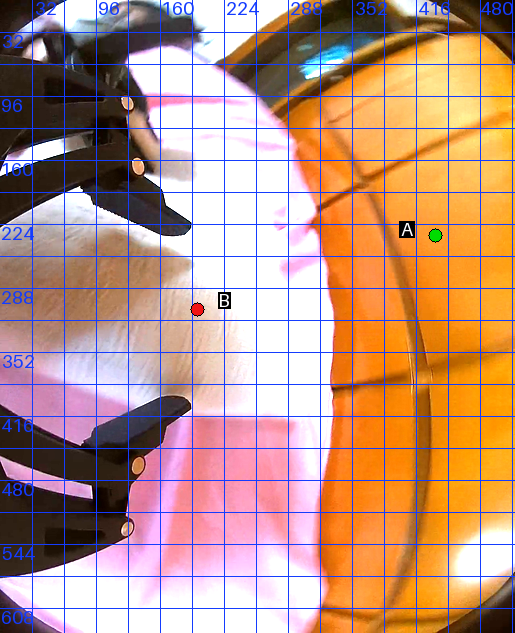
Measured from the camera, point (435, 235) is 271 mm away.
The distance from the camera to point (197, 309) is 130 mm.
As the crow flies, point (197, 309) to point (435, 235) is 353 mm.
